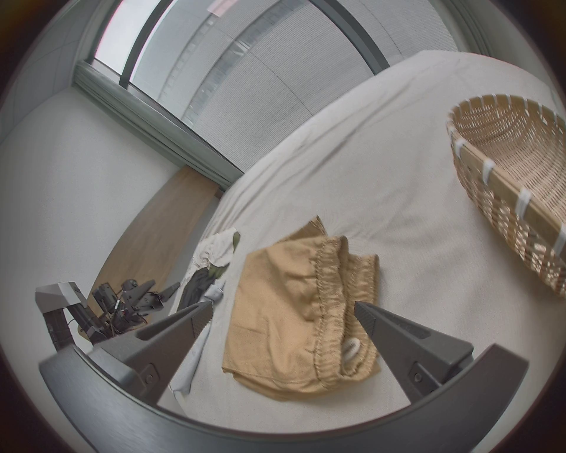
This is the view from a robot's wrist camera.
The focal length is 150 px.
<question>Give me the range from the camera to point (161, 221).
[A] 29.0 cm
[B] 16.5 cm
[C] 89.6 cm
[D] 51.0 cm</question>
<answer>C</answer>
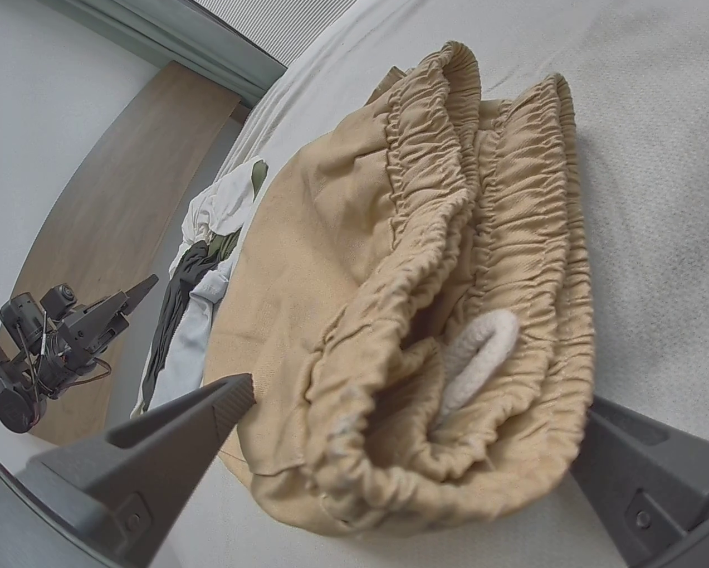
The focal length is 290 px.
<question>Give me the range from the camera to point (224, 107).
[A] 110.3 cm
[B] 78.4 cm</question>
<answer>A</answer>
